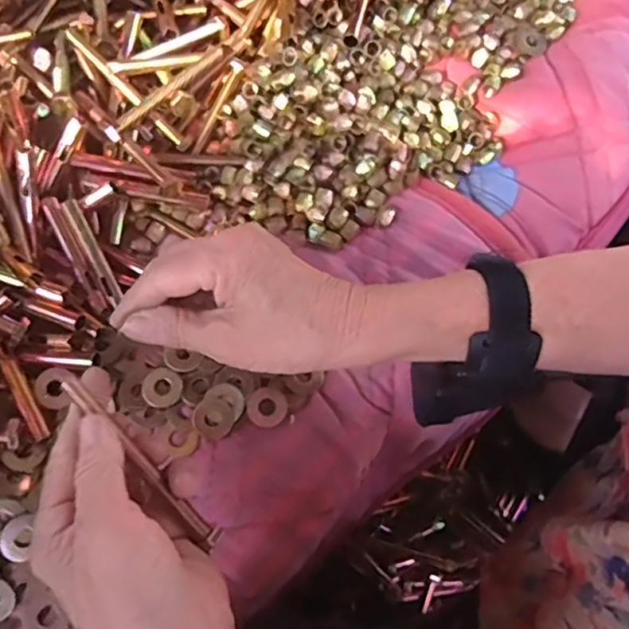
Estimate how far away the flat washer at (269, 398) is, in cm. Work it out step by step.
Edge pixels: (246, 407), (288, 407)
True size: about 2.6 cm
Size in pixels = 288 - 246 = 42 px
Focal length: about 620 px
Depth = focal length * true size / size in pixels = 620 * 2.6 / 42 = 38.4 cm
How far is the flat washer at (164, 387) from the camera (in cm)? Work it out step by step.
Edge pixels: (141, 387), (183, 387)
True size: about 2.6 cm
Size in pixels = 183 - 141 = 42 px
Depth = focal length * true size / size in pixels = 620 * 2.6 / 42 = 38.4 cm
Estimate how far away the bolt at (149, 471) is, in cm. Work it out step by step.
Edge pixels: (61, 379), (214, 546)
True size: about 10.7 cm
Size in pixels = sqrt((214 - 61)^2 + (546 - 379)^2) = 226 px
Depth = focal length * true size / size in pixels = 620 * 10.7 / 226 = 29.4 cm
